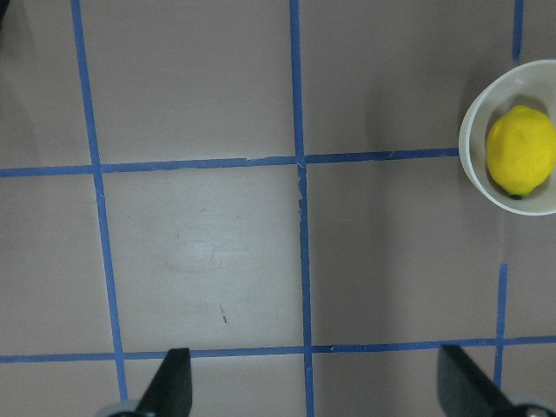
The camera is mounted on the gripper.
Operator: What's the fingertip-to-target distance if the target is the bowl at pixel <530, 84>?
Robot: 16.3 in
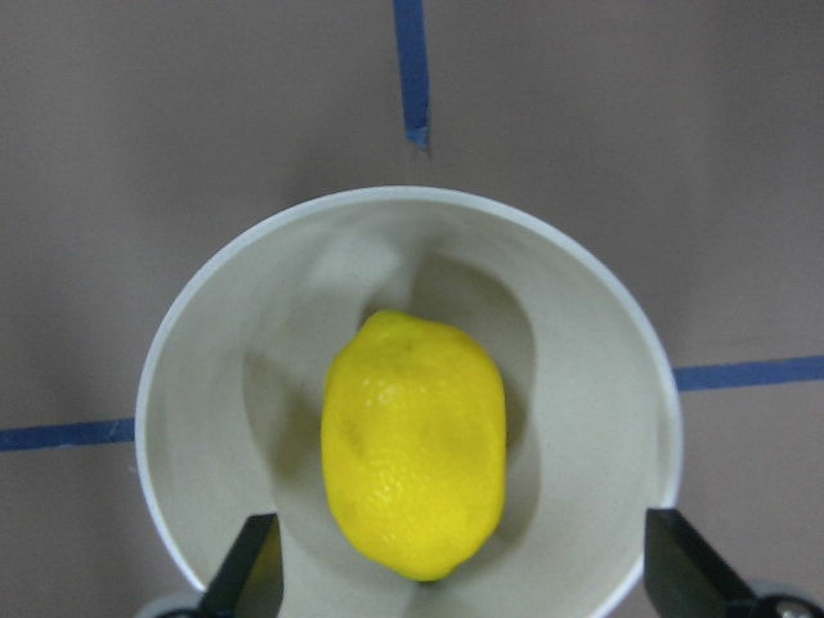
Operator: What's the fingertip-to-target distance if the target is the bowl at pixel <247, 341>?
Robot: 3.6 in
